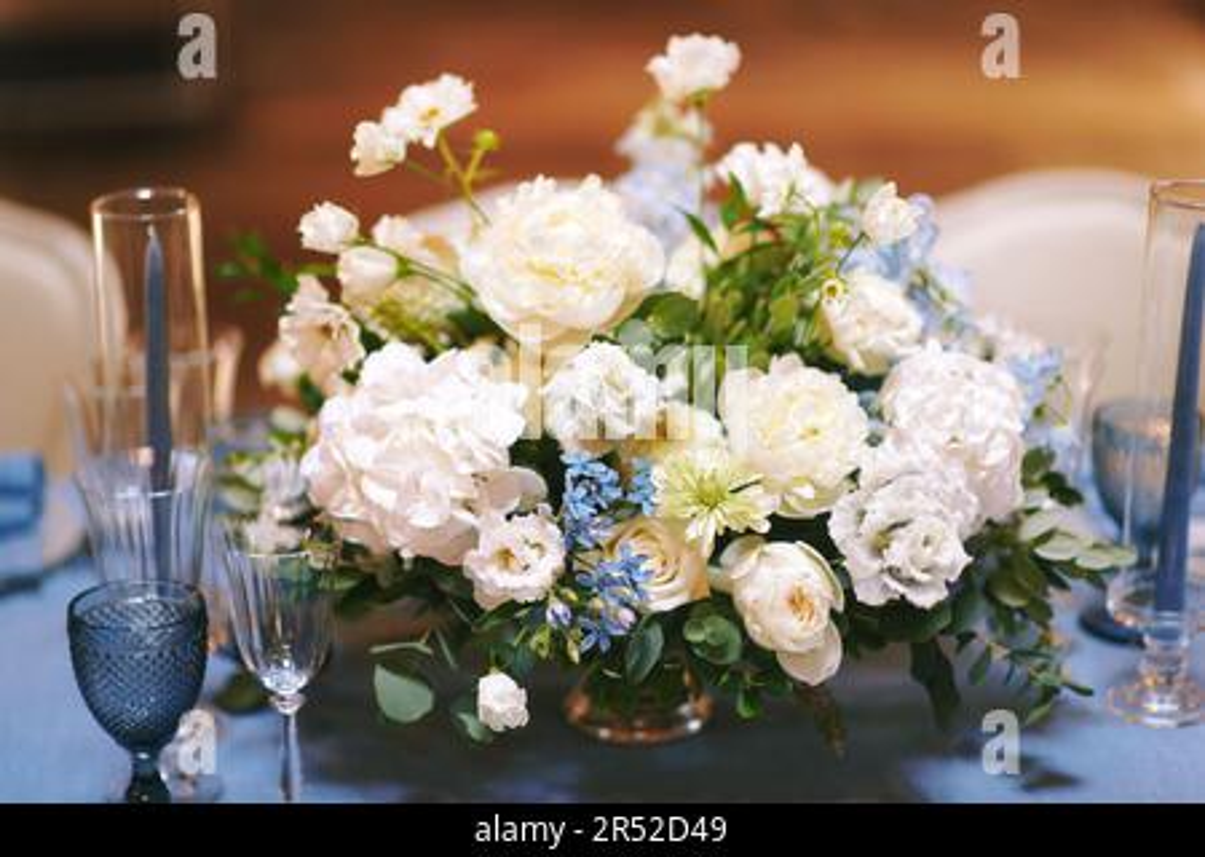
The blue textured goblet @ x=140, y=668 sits 1.68 m from the camera.
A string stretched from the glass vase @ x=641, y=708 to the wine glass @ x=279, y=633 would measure 0.25 m.
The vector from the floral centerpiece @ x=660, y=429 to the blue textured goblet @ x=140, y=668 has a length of 0.34 m.
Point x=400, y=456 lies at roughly 1.69 m from the camera.
